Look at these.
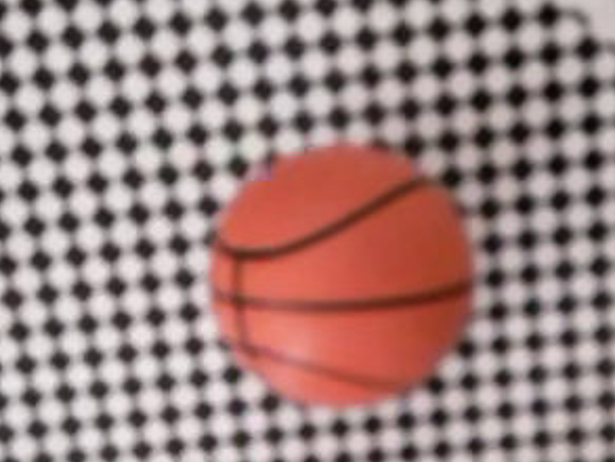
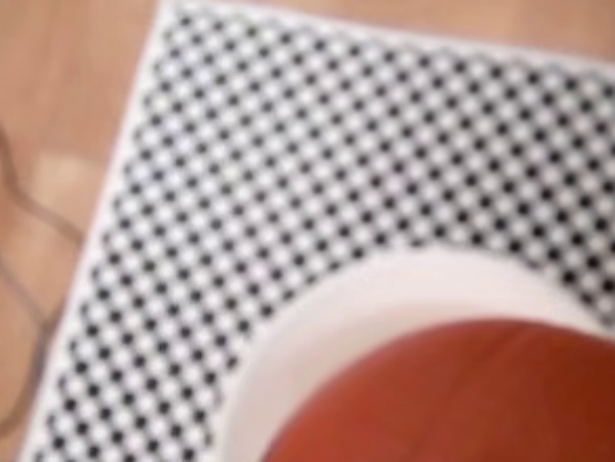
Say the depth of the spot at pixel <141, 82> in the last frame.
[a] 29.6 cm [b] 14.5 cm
[a] 29.6 cm
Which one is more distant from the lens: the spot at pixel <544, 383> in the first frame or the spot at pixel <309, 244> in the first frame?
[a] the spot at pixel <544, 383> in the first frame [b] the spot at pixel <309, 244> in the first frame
[a] the spot at pixel <544, 383> in the first frame
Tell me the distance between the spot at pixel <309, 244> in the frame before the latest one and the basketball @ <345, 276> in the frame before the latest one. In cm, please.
1.0 cm
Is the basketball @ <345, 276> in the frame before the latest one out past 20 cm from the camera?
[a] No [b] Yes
[a] No
